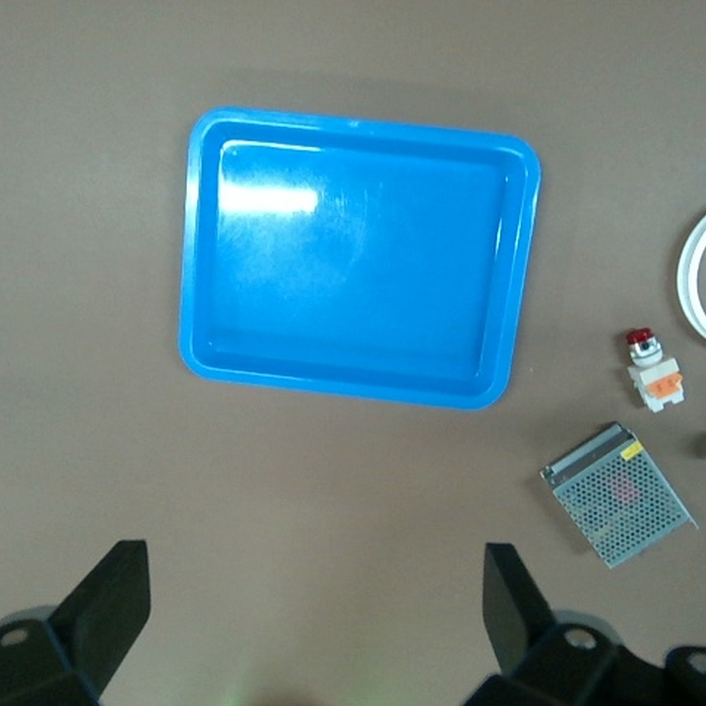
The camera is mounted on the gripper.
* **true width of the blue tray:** 33 cm
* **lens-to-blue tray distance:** 58 cm
